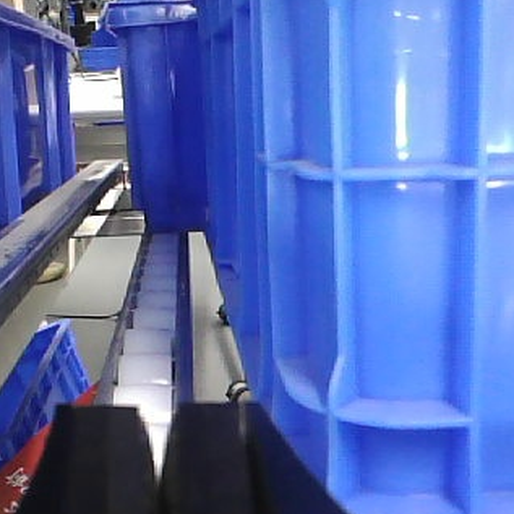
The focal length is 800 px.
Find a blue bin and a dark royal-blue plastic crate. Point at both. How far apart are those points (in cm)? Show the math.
Blue bin: pixel (448, 140), depth ~ 18.7 cm
Dark royal-blue plastic crate: pixel (156, 34), depth ~ 58.5 cm
Gap across the image ~ 14.2 cm
Depth gap = 58.5 - 18.7 = 39.8 cm
Distance = sqrt(gap across the image**2 + depth gap**2) = sqrt(14.2**2 + 39.8**2) = 42.3 cm
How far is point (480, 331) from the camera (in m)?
0.192
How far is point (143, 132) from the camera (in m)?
0.607
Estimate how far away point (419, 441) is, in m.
0.206
